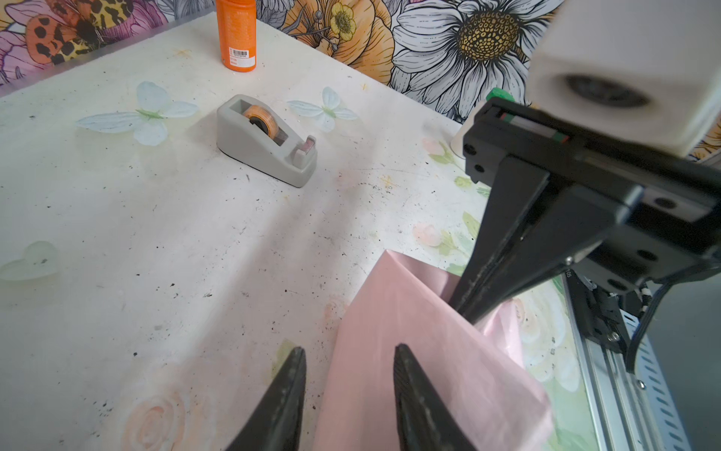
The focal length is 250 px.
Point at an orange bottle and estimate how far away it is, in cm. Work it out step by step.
Pixel: (236, 35)
Edge pixels: (219, 36), (256, 35)
Apparent size = √((256 - 219)² + (36 - 35)²) = 37 px
Actual size ≈ 5.3 cm
Depth = focal length · actual size / apparent size = 250 · 5.3 / 37 = 35.8 cm
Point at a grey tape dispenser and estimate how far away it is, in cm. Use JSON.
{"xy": [265, 140], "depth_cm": 29.0}
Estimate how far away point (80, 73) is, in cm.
31.7
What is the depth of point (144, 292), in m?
0.212
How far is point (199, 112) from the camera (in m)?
0.339
